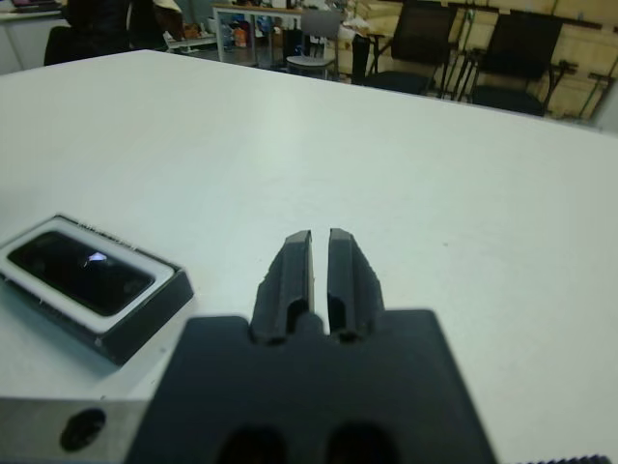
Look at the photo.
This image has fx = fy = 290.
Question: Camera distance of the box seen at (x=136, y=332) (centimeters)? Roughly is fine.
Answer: 13 cm

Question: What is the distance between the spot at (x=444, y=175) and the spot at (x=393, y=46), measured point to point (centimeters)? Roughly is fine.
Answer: 258 cm

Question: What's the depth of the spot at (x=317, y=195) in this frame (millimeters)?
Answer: 253 mm

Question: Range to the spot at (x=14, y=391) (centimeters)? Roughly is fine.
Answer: 12 cm

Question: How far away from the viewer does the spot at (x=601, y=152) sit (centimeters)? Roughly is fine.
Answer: 36 cm

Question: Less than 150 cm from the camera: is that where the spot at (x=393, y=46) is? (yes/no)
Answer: No

